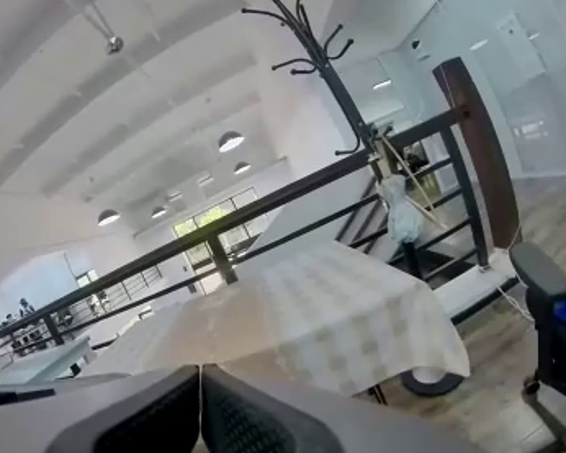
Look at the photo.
Where in the image do you see the tablecloth, and how far from the camera (in metres)? It may not be in the frame, in which case answer "N/A".
342,313, 0.47 metres
Depth check: which is nearer the camera, point 133,197 or point 185,80?
Point 185,80.
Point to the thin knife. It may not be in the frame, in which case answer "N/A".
N/A
